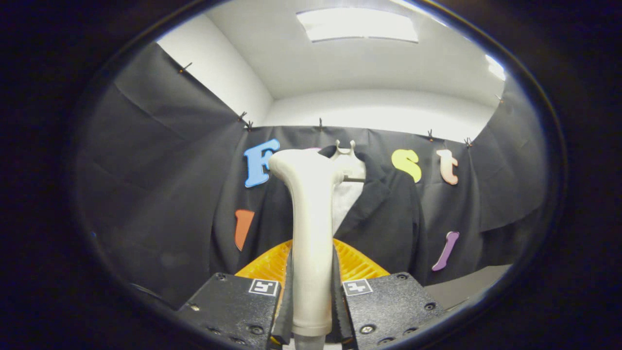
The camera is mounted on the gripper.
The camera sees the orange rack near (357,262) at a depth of 9.2 cm.
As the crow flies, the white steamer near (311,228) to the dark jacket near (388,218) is 26.2 cm.
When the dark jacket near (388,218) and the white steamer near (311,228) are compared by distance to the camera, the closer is the white steamer.
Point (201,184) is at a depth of 69.1 cm.
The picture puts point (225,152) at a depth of 90.7 cm.
